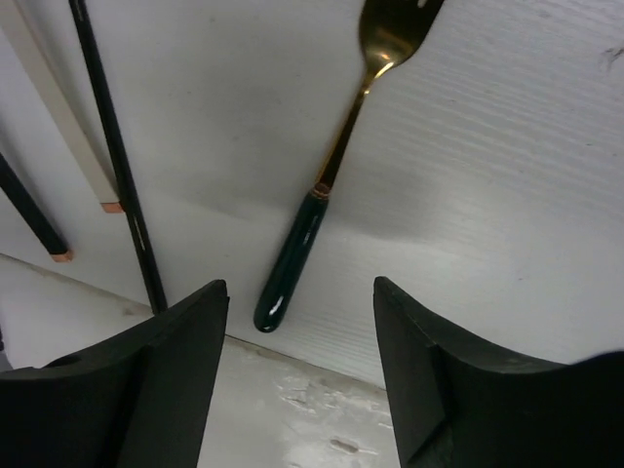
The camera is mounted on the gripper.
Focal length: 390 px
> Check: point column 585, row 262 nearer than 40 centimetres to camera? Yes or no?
yes
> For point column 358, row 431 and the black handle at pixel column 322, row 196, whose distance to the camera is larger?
point column 358, row 431
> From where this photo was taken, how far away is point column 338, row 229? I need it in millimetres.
172 millimetres
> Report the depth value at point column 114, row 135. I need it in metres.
0.17 metres
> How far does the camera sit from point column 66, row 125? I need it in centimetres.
17 centimetres
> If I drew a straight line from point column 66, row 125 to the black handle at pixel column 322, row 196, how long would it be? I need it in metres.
0.12 metres
